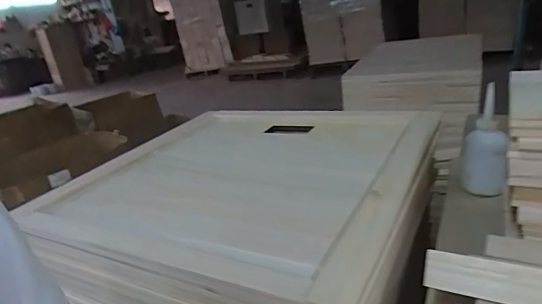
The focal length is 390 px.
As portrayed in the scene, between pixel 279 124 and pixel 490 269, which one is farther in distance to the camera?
pixel 279 124

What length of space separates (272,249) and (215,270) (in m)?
0.057

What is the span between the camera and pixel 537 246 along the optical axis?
0.407 meters

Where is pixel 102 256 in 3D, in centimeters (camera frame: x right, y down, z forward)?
(-18.7, 11.6, 43.3)

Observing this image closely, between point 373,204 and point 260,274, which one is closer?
point 260,274

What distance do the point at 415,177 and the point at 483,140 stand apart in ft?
0.583

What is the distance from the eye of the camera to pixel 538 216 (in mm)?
406

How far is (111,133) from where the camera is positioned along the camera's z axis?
6.273 ft

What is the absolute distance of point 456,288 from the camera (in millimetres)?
364

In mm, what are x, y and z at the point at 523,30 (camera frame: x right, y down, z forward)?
(1150, -553, 1785)

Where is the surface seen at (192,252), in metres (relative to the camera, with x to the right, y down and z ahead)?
(-0.079, 0.101, 0.393)

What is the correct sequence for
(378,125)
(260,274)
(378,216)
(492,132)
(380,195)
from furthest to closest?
(378,125), (492,132), (380,195), (378,216), (260,274)

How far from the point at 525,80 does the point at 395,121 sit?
231 millimetres

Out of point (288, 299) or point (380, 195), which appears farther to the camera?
point (380, 195)

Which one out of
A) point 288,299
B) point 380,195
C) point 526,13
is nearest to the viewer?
point 288,299

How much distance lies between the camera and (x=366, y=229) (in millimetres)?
371

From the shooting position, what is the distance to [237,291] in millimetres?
339

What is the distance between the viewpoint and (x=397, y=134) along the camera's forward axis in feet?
1.958

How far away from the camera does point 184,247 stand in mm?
407

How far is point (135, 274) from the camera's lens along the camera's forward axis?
1.370 feet

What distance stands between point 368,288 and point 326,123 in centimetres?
41.5

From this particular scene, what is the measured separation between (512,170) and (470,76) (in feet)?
3.246

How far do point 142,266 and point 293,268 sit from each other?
6.39 inches
